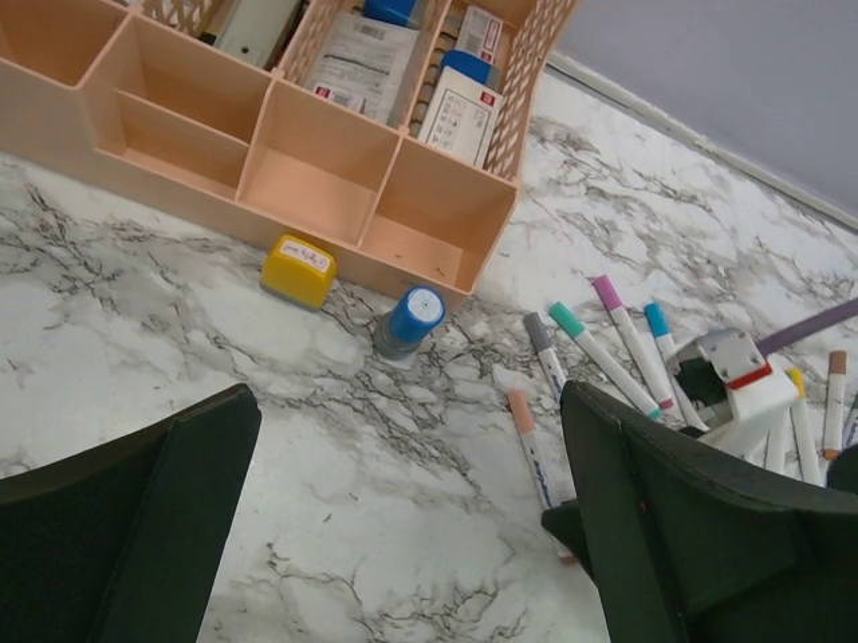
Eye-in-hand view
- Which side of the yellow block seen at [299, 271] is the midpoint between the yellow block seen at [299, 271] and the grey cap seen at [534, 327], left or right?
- right
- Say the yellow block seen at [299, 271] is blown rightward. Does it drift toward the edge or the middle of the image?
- the middle
